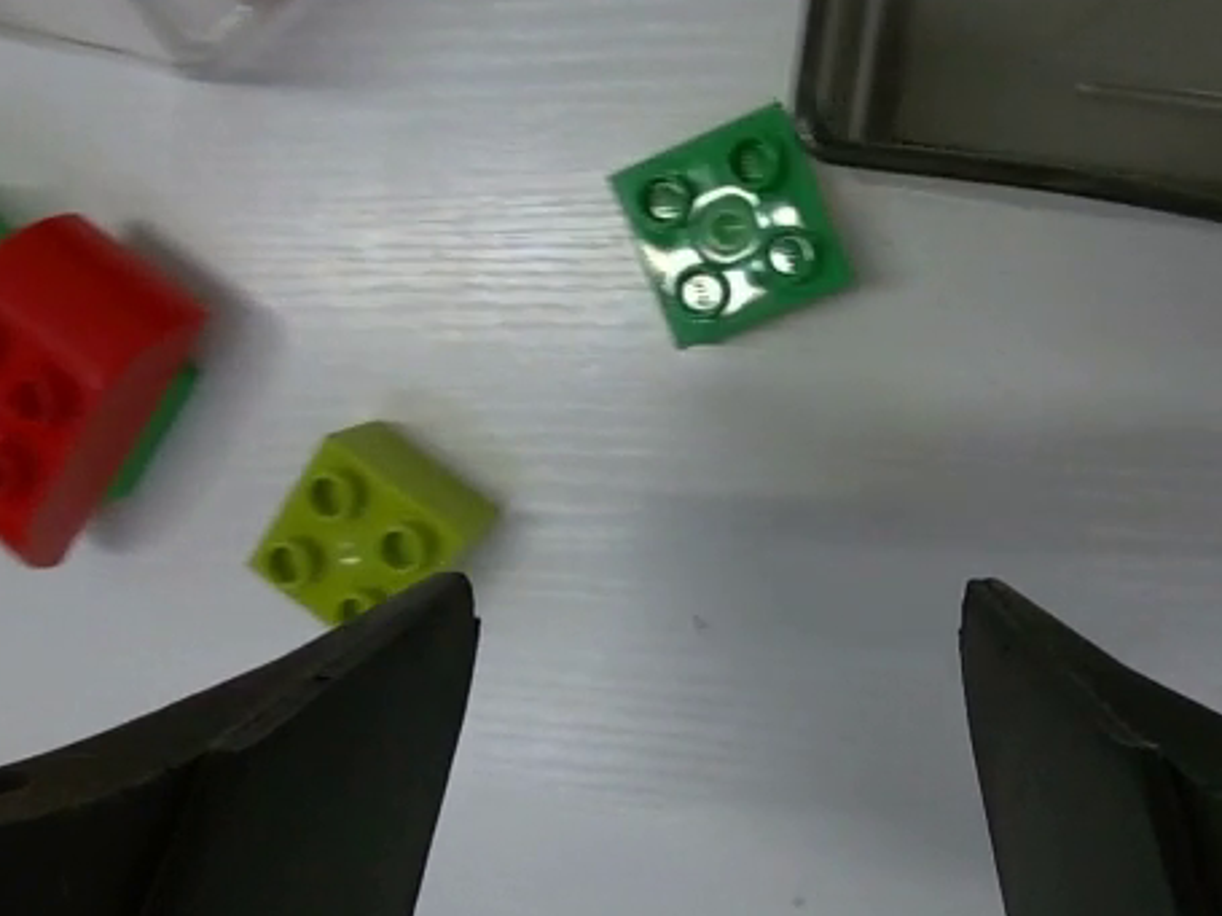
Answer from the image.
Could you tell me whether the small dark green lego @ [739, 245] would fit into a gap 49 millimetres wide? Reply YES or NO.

YES

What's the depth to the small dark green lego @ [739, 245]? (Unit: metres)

Roughly 0.174 metres

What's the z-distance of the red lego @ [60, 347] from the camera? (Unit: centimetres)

Roughly 18.1 centimetres

